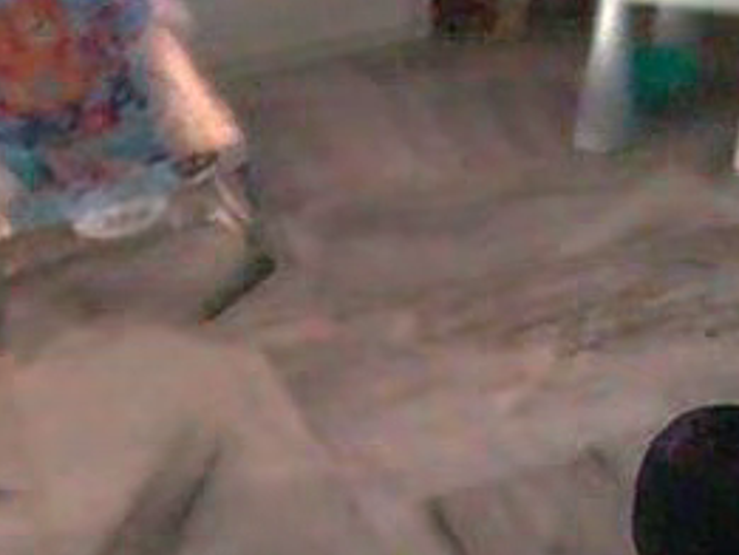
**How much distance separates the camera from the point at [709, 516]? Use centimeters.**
10 cm

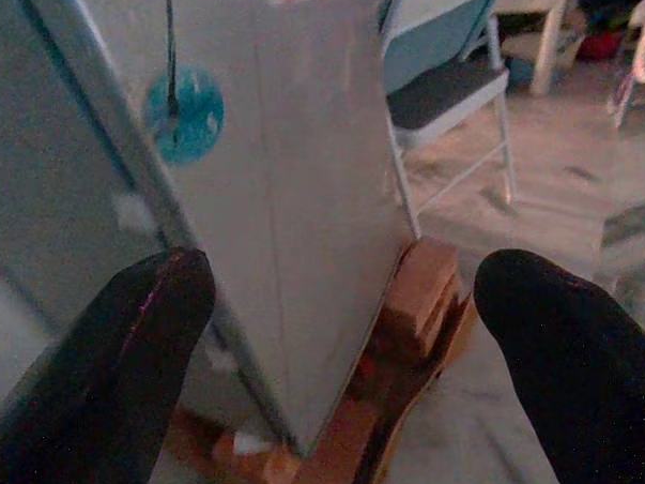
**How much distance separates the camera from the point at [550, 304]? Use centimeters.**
8 cm

